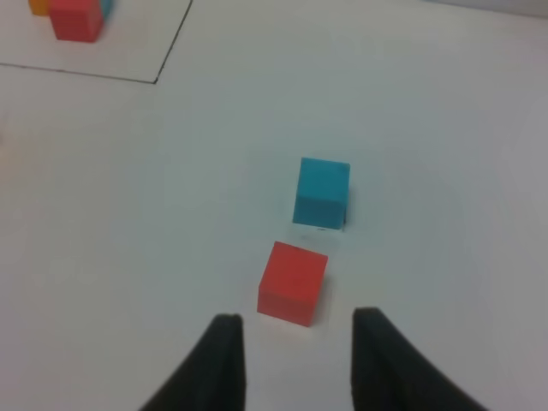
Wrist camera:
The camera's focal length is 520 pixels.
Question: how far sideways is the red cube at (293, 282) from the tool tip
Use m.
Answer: 0.016 m right

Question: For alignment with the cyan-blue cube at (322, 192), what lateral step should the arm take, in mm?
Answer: 43 mm right

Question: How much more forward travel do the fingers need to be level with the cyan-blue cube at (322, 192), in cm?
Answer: 28.3 cm

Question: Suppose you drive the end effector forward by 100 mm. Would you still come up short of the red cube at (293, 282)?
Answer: yes

